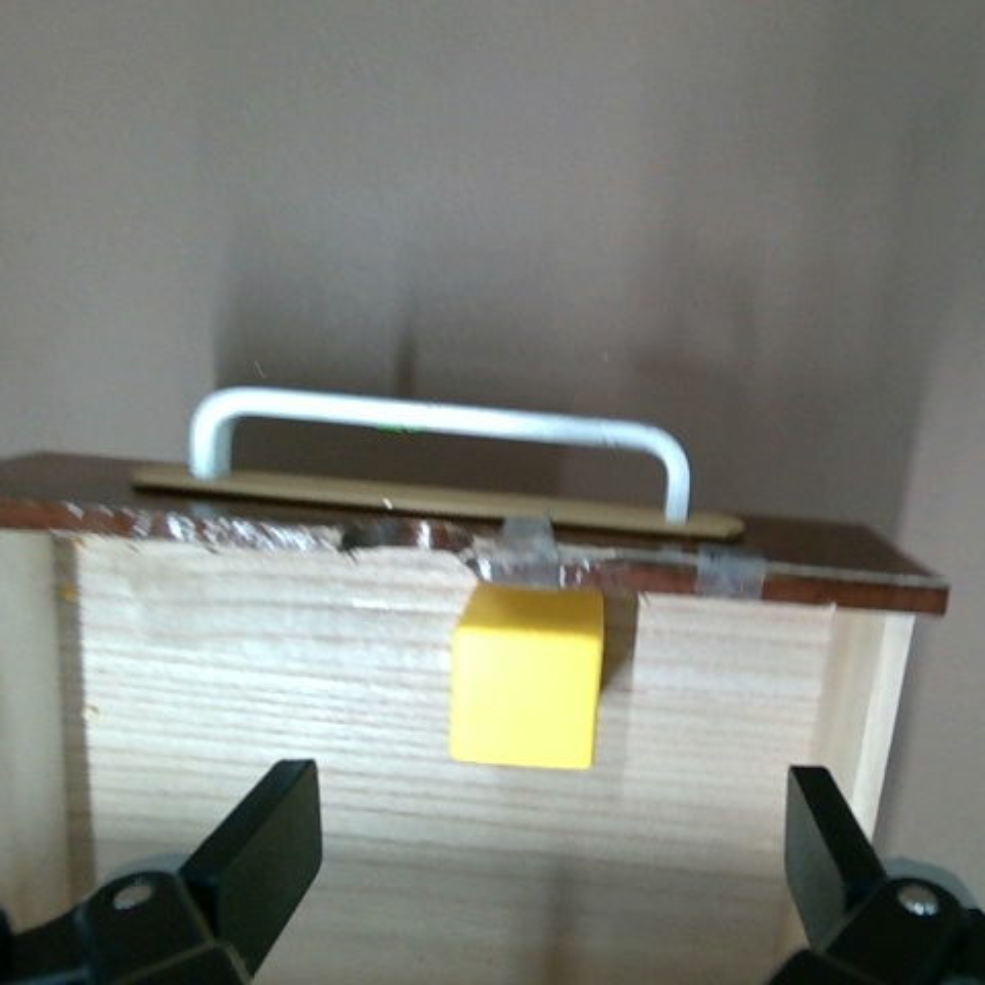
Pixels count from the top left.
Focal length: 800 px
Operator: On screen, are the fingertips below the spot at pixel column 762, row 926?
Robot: no
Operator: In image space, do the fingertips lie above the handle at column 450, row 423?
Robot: no
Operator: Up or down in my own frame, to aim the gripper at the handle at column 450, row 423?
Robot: up
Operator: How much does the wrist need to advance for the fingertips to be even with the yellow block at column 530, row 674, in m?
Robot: 0.097
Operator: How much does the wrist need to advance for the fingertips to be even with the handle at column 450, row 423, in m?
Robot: 0.107
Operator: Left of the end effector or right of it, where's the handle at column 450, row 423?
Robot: left
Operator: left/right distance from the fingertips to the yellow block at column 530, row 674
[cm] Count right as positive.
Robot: -1.5
